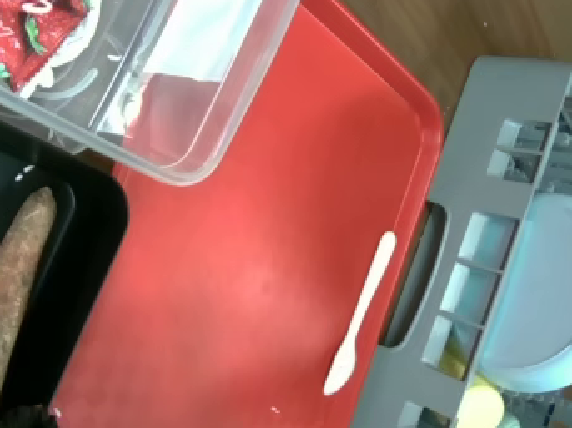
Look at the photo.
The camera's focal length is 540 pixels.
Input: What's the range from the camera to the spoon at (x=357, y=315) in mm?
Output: Along the camera's viewing axis, the spoon at (x=357, y=315) is 482 mm out.
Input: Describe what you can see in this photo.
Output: A red tray sits in the middle with a thin white utensil lying near its right edge. A clear plastic container holding red wrapped items overlaps the tray at the upper left, and a black tray with a long brownish object is at the left. On the right is a grey plastic rack or crate with light-coloured dishware in it, and a wooden surface shows at the top.
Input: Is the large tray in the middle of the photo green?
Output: No, it's red.
